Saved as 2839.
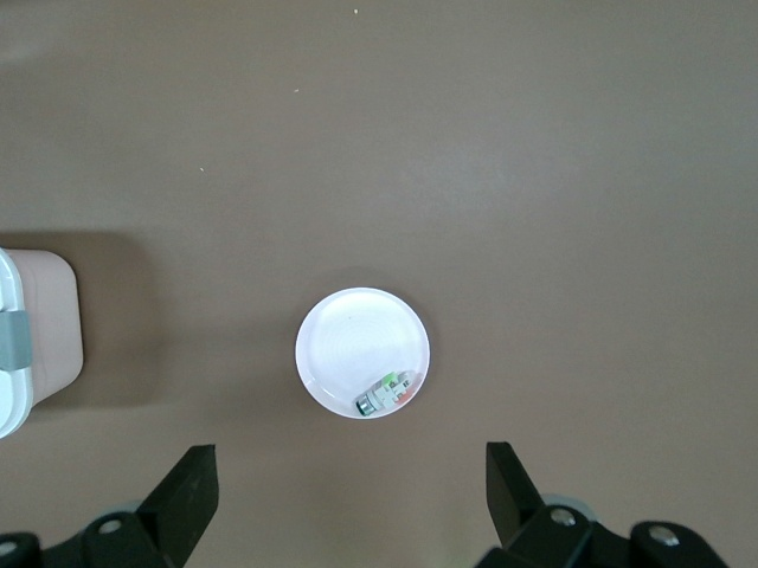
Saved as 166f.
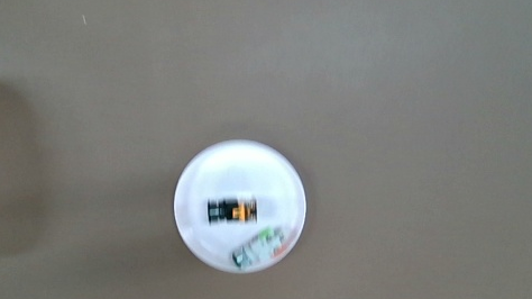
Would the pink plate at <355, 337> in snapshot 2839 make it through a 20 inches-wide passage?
Yes

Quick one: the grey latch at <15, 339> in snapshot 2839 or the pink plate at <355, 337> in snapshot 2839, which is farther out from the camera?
The pink plate, it's more distant.

